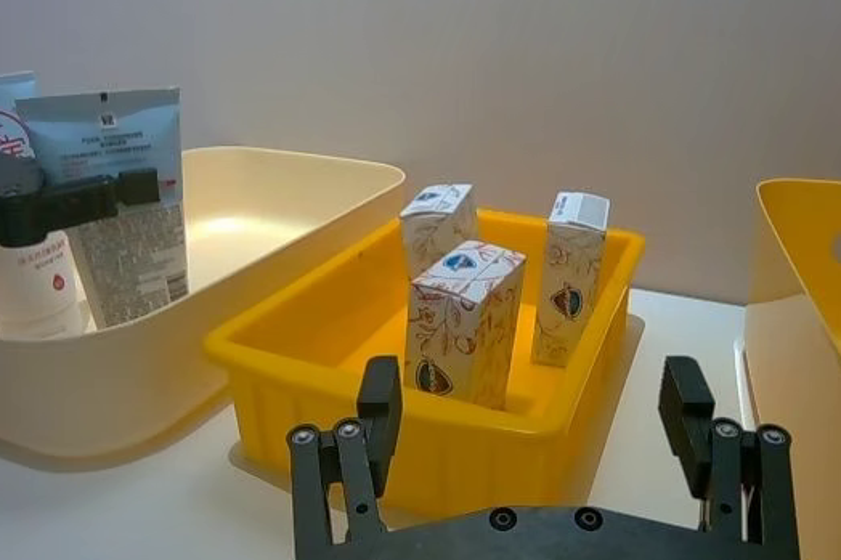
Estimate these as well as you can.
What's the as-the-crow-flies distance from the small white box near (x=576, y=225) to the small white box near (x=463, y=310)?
approximately 11.5 cm
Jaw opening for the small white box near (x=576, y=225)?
approximately 3.4 cm
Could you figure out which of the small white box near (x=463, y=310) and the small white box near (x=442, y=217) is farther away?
the small white box near (x=442, y=217)
